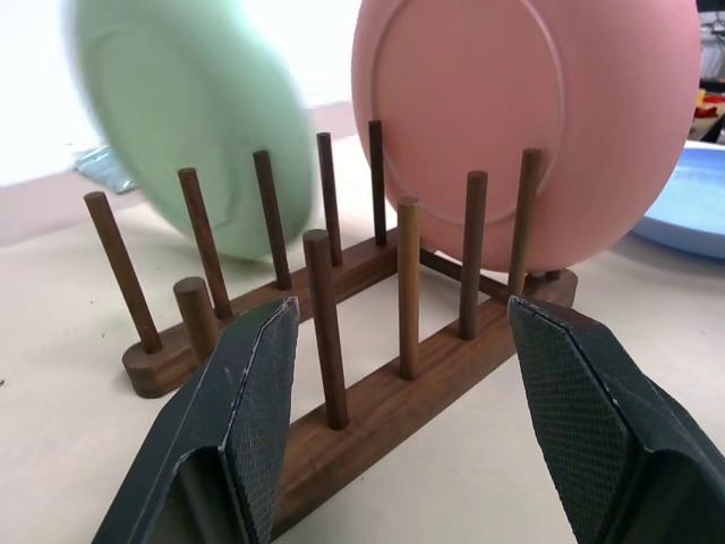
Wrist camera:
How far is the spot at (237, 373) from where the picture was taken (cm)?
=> Approximately 7 centimeters.
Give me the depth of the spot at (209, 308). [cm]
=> Approximately 12 centimeters.
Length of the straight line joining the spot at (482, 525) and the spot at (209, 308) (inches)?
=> Approximately 4 inches.
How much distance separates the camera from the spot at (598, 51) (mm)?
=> Approximately 159 millimeters.
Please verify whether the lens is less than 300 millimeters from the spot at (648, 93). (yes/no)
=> Yes.
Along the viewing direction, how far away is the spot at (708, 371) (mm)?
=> Approximately 197 millimeters.
